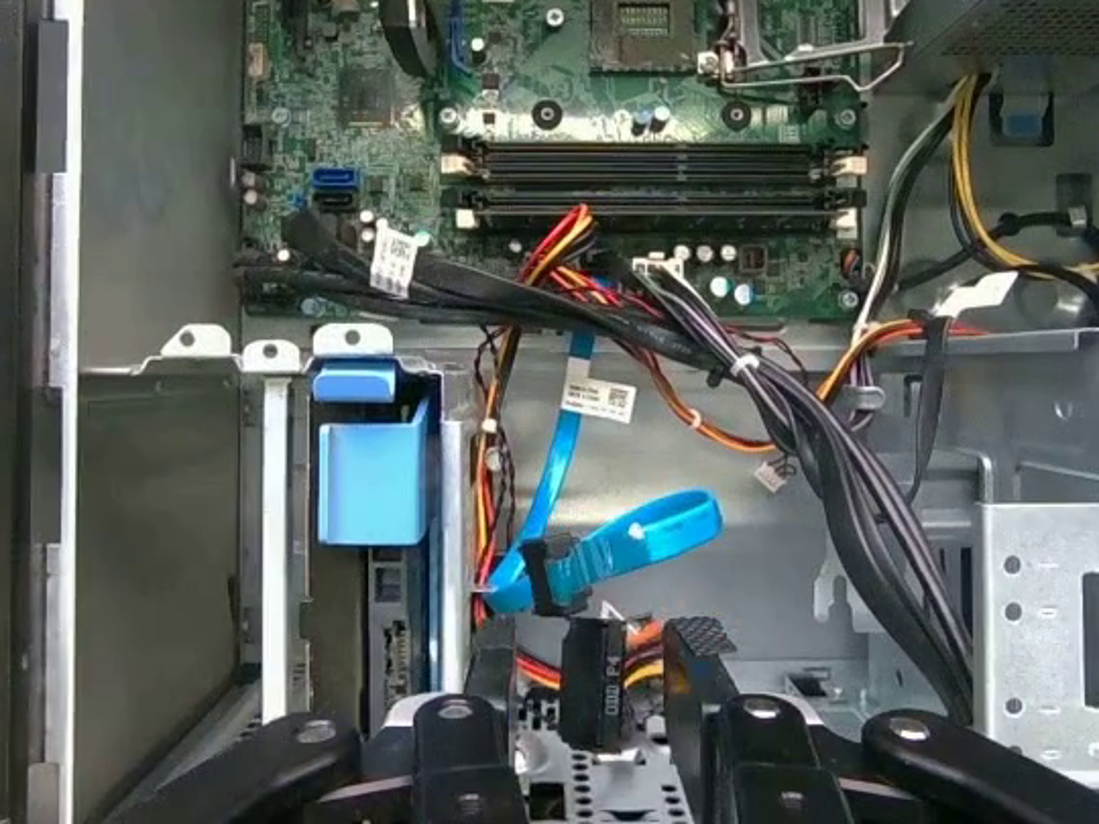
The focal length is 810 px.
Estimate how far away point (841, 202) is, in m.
0.301
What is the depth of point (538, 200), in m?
0.307
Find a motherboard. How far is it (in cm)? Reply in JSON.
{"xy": [568, 74], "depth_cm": 32.0}
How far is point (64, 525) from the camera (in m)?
0.165
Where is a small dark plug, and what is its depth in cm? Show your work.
Location: (591, 678)
Endpoints: (595, 617), (595, 751)
Span in the image = 751 - 617 = 134 px
True span ≈ 2.4 cm
Depth = focal length · true span / span in the image = 810 · 2.4 / 134 = 14.5 cm
